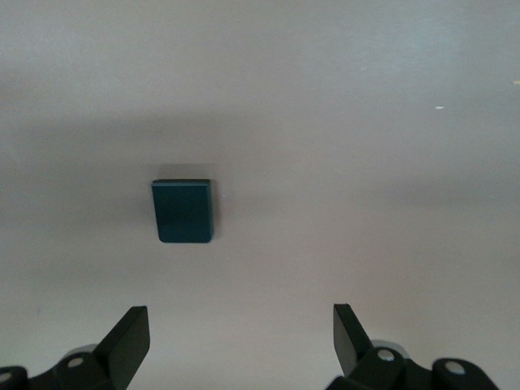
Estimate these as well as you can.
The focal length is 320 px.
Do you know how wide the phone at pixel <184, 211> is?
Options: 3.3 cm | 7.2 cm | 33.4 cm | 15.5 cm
7.2 cm

